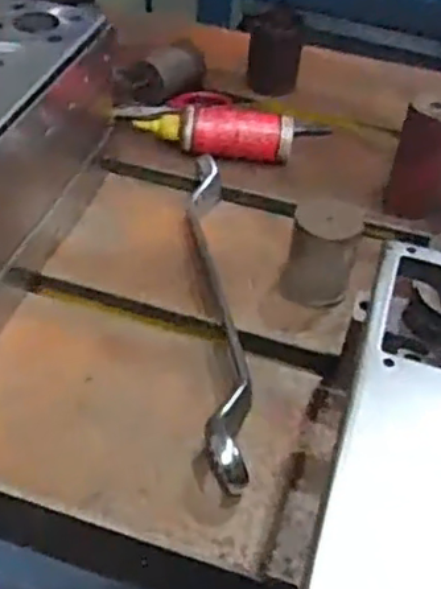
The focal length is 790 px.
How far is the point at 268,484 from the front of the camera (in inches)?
17.62

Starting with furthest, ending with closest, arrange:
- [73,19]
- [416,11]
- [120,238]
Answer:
[416,11] → [120,238] → [73,19]

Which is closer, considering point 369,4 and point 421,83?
point 421,83

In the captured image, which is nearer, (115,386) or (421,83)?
(115,386)

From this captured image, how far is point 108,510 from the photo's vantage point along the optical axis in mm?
436

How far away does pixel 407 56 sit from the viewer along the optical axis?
4.389 ft

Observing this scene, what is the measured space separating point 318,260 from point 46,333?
18.6cm

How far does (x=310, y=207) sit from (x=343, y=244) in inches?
1.31

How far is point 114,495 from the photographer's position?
442 millimetres

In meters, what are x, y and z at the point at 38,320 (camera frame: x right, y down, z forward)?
(-0.119, 0.017, 0.516)

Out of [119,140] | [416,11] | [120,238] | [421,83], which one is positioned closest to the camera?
[120,238]

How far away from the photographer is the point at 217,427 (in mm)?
440

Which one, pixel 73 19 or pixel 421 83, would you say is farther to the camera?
pixel 421 83

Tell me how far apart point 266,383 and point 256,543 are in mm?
104

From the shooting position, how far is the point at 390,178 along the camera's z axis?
0.63 m

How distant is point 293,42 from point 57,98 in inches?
11.74

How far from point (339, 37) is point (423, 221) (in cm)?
82.8

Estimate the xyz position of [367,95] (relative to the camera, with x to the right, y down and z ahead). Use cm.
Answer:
(14.9, -20.1, 78.8)

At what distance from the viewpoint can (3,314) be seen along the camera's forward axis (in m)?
0.52

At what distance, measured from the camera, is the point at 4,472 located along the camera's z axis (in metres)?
0.44

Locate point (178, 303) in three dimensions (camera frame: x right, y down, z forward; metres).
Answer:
(-0.029, 0.006, 0.546)

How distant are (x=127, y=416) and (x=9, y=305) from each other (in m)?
0.12

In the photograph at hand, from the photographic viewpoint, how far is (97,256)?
1.905 ft
